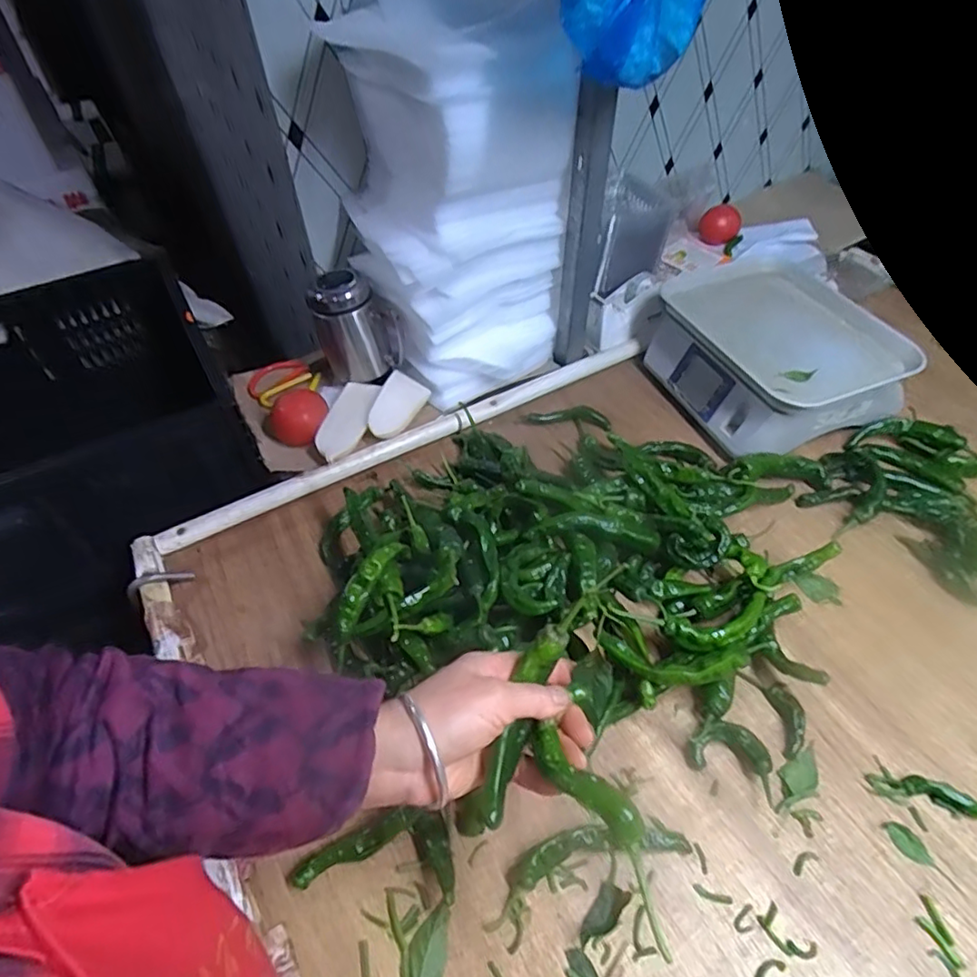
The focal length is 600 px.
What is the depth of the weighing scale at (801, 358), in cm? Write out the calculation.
Opposite edges: (643, 358), (926, 358)
Actual span ~ 37.4 cm
Span in the image = 926 - 643 = 283 px
Distance = focal length * actual span / span in the image = 600 * 37.4 / 283 = 79.3 cm
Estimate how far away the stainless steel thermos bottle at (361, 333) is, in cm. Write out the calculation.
Opposite edges: (339, 269), (373, 383)
Actual span ~ 15.8 cm
Span in the image = sqrt((373 - 339)**2 + (383 - 269)**2) = 119 px
Distance = focal length * actual span / span in the image = 600 * 15.8 / 119 = 79.7 cm
